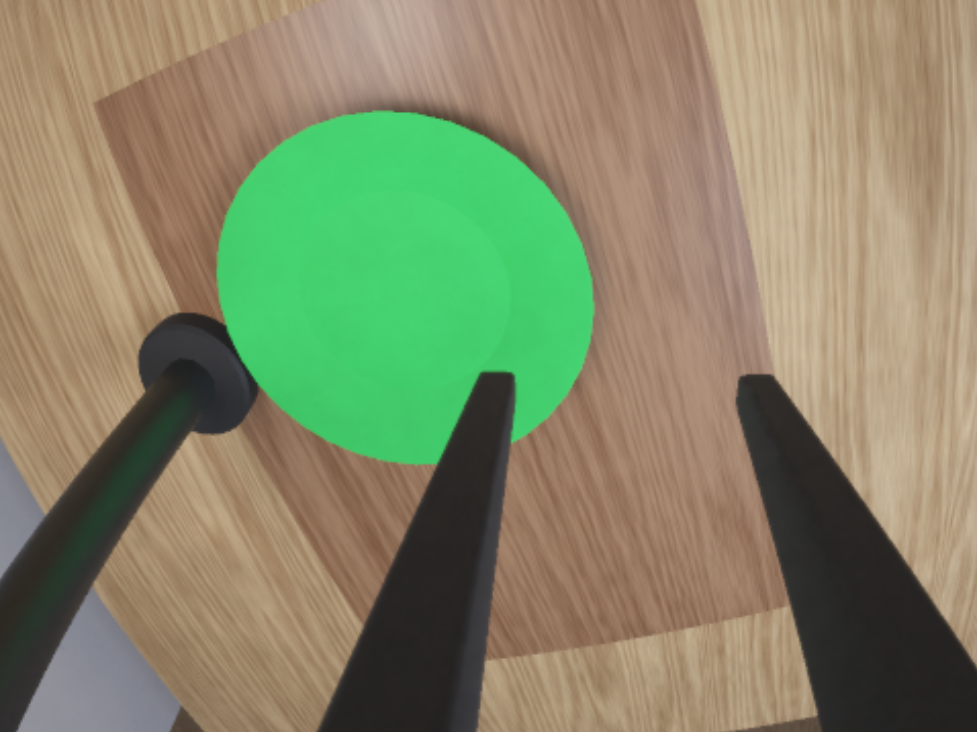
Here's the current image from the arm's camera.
The gripper should point straight at the point at (281, 70). How far must it move in each in-plane direction?
1. right 18.1cm / down 3.1cm
2. left 18.1cm / down 3.1cm
3. left 18.1cm / up 3.1cm
4. right 18.1cm / up 3.1cm
Answer: 3
how far forward must the claw go to be level with the plate located at (401, 283)
1. 29.9cm
2. 66.2cm
3. 44.5cm
Answer: 1
So is the plate located at (401, 283) left of the fingers, or right of them?
1. right
2. left
Answer: 2
Lateral shift needed to align the end effector with the point at (426, 289)?
1. right 10.2cm
2. left 10.2cm
Answer: 2
gripper pushed 10cm where it points... still short of the point at (426, 289)?
1. No
2. Yes
Answer: 2
Along the tool's pointing axis, how far past the tip is the point at (622, 113)?
1. 14.1cm
2. 29.8cm
Answer: 2
how much further does the gripper need to advance to be level with the point at (281, 70)
1. 7.7cm
2. 29.9cm
3. 59.1cm
4. 15.1cm
Answer: 2
